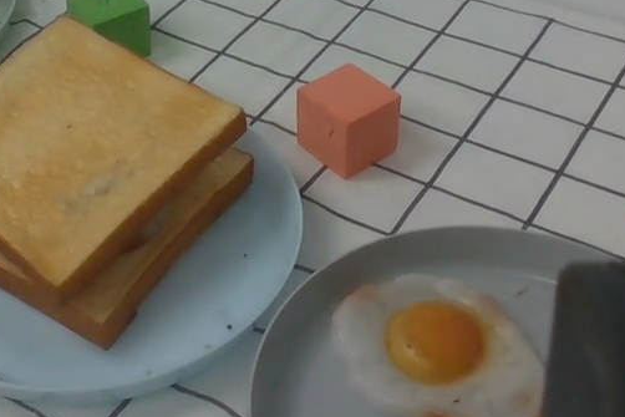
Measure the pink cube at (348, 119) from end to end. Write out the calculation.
True size ≈ 5.3 cm
Edges: (304, 86), (391, 151)
Size in pixels = √((391 - 304)² + (151 - 86)²) = 109 px
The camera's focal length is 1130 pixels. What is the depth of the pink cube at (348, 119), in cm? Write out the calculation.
Distance = focal length · true size / size in pixels = 1130 · 5.3 / 109 = 54.9 cm
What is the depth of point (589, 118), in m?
0.569
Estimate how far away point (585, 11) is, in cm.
64.3
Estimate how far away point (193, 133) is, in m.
0.490
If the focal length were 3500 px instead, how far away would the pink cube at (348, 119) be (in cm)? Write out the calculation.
Distance = focal length · true size / size in pixels = 3500 · 5.3 / 109 = 170.2 cm
